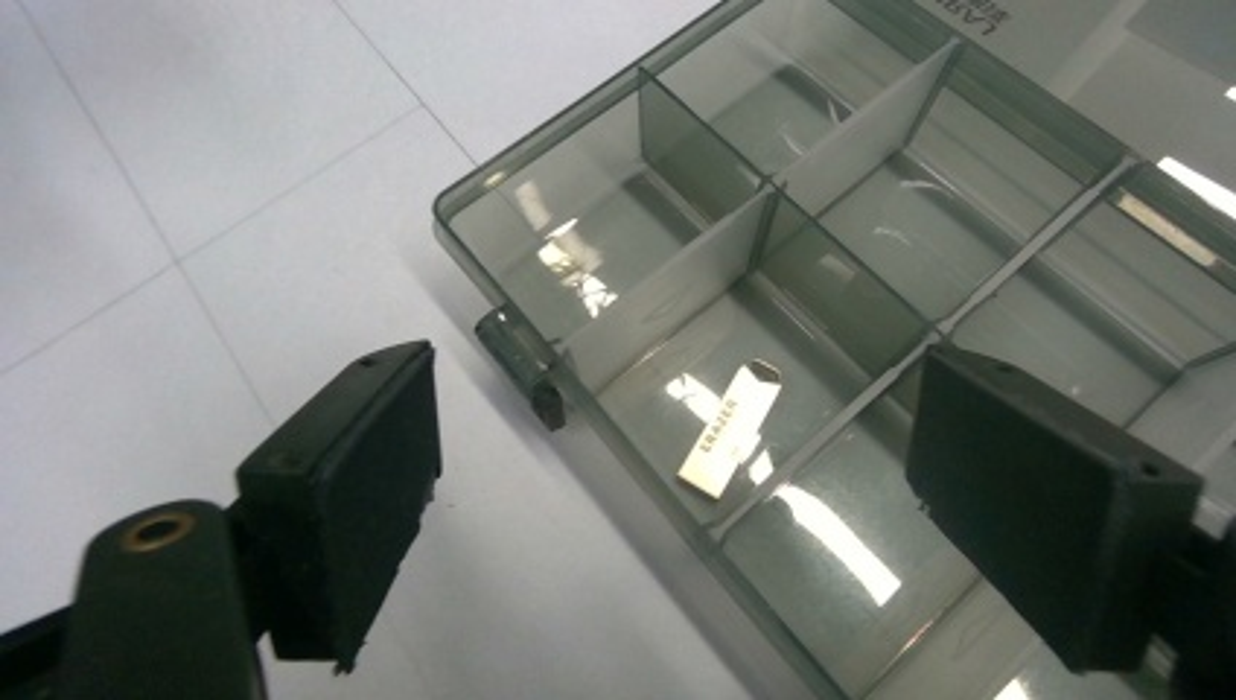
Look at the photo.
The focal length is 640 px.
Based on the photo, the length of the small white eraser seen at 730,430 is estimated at 3.8 centimetres.
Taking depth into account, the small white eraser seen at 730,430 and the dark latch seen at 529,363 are 5.7 centimetres apart.
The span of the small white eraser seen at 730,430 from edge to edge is 1.3 centimetres.
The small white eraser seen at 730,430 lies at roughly 16.2 centimetres from the camera.
